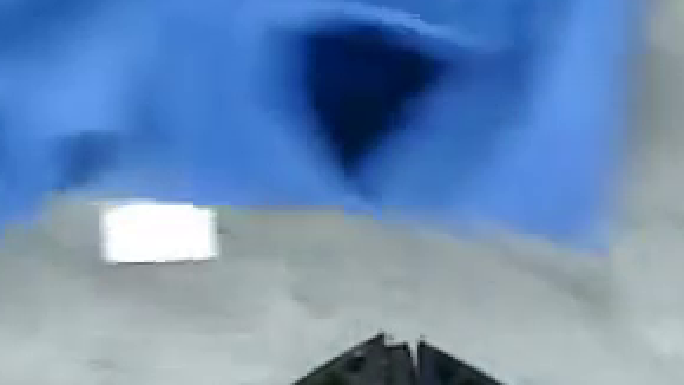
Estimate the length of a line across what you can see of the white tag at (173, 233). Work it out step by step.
Physical size ≈ 2.1 cm
Edges: (102, 233), (215, 233)
Size in pixels = 215 - 102 = 113 px
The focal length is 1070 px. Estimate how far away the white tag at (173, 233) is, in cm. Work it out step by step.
Distance = focal length × physical size / size in pixels = 1070 × 2.1 / 113 = 19.9 cm
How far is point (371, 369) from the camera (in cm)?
12.6
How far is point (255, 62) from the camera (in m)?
0.204
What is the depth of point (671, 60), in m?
0.218
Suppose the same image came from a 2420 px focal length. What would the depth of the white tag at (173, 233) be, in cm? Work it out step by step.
Distance = focal length × physical size / size in pixels = 2420 × 2.1 / 113 = 45.0 cm
